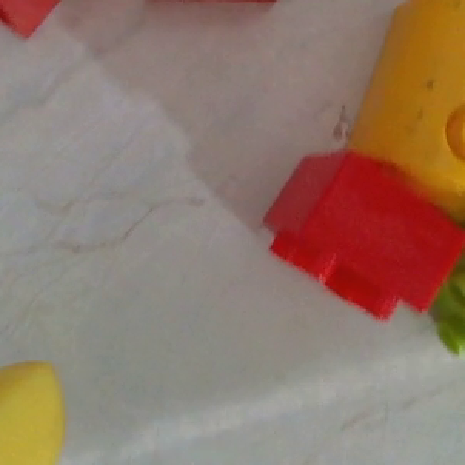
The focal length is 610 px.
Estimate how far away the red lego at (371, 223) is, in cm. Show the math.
Physical size ≈ 2.7 cm
Edges: (329, 289), (401, 178)
Size in the image = √((401 − 329)² + (289 − 178)²) = 132 px
Depth = focal length × physical size / size in the image = 610 × 2.7 / 132 = 12.5 cm
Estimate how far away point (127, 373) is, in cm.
13.5
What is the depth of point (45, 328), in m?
0.130
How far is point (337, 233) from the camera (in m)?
0.117
